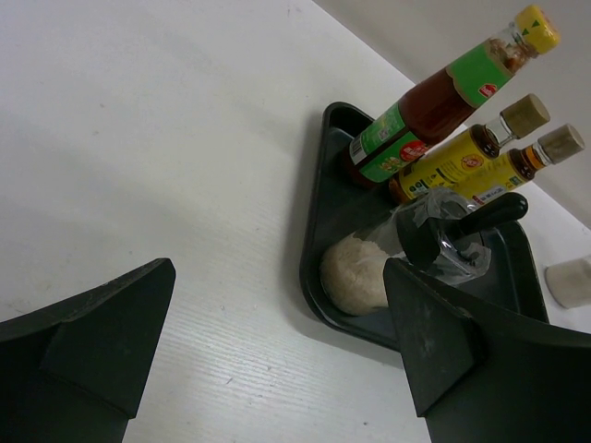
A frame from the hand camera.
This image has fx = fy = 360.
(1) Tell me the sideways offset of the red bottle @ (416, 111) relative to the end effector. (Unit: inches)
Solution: Right by 4.3 inches.
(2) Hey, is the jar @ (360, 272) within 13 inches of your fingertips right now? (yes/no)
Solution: Yes.
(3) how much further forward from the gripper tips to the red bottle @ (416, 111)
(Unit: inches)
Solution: 7.1 inches.
